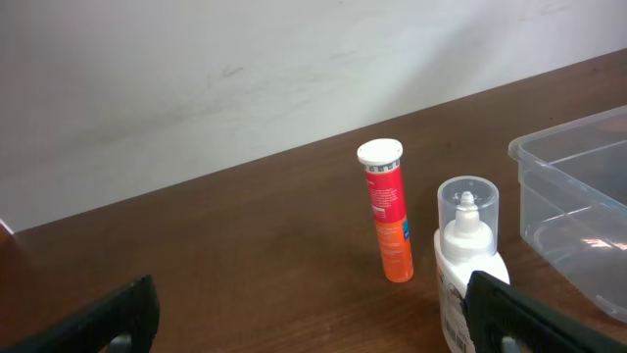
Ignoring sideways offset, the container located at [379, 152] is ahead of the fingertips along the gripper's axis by 15.4 cm.
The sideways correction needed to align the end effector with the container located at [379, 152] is 4.9 cm right.
